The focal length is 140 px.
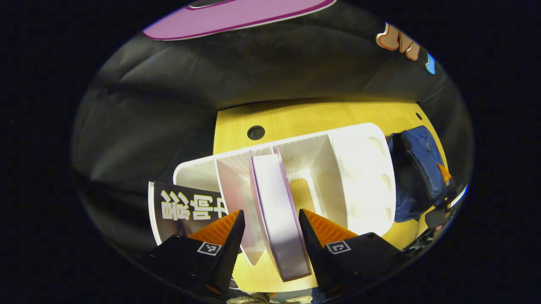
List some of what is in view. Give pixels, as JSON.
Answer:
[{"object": "bookshelf", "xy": [363, 169]}, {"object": "upright book", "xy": [279, 215]}]

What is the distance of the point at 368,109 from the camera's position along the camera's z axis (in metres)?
0.382

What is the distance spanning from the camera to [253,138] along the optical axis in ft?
1.327

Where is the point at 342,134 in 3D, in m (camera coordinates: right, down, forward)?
(0.097, -0.032, 0.167)

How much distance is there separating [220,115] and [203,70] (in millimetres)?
258

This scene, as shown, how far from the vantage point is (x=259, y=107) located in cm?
44.0

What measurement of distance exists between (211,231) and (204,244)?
1.11 inches

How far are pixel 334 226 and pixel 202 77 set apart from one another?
0.349 meters

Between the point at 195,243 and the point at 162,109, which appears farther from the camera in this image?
the point at 162,109

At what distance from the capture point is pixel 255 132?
0.411 metres

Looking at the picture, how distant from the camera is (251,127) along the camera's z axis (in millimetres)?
415

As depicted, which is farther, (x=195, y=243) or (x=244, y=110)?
(x=244, y=110)

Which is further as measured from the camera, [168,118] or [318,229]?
[168,118]

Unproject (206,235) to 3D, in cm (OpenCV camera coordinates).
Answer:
(-5.2, 7.4, 8.1)

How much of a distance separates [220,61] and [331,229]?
1.055ft

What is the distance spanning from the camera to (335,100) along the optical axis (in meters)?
0.409

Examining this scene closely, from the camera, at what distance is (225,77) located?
0.773 ft

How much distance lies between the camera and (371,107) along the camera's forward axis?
1.256 ft
